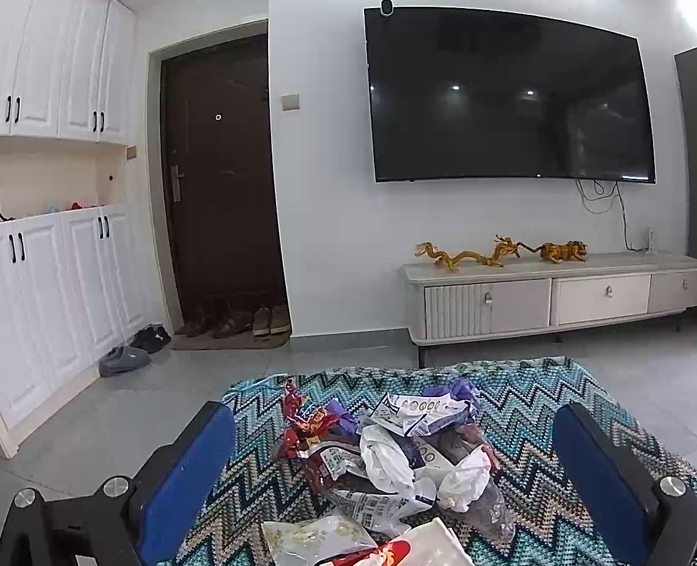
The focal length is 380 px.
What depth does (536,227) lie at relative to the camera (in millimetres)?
1676

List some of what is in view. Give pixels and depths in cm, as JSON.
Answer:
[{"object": "pale gold-printed packet", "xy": [311, 541], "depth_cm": 24.1}]

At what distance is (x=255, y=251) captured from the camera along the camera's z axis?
244.1 centimetres

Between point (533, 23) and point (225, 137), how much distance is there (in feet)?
6.408

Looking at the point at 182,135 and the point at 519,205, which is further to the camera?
the point at 182,135

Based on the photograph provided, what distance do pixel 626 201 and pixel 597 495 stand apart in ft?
7.085

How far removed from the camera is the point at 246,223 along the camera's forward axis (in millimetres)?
2407

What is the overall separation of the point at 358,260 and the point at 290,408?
1.388 m

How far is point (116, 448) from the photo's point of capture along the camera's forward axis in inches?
45.66

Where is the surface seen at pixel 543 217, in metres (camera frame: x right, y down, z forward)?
(0.944, -0.331, 1.665)

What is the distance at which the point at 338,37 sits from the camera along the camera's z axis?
1558 mm

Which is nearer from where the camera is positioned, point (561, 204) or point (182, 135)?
point (561, 204)

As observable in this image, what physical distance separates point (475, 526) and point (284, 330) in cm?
192.0

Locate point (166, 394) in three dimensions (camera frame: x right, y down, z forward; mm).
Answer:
(-867, 508, 1585)

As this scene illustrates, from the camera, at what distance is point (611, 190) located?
160.9 centimetres

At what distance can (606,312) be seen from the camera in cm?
148.4

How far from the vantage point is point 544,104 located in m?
1.492

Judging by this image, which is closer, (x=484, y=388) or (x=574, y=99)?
(x=484, y=388)
